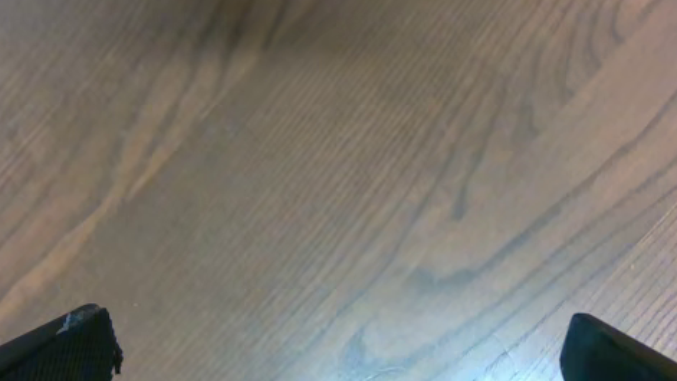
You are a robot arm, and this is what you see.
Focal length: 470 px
Along the viewing direction, how far away is the spot at [335, 98]? Use cm. Reply in plain English. -> Roughly 32.8 cm.
What's the 3D distance the spot at [614, 225] to the spot at [335, 98]? Use cm. Reply in plain English. -> Roughly 20.9 cm in a straight line.
I'd like to know the distance between the spot at [423, 160] and the spot at [16, 197]. Use cm. Reply in plain English. -> I'd say 29.7 cm.
Camera-to-spot at [614, 225] range? Use cm. Reply in plain English. -> 31.7 cm, roughly.
Determine the distance from the spot at [281, 155] to the spot at [381, 370]. Use cm. Reply in plain English. -> Straight line: 16.3 cm.
How much distance separates the camera from the spot at [368, 328]? Use cm. Reply in plain English. -> The spot at [368, 328] sits about 32.3 cm away.
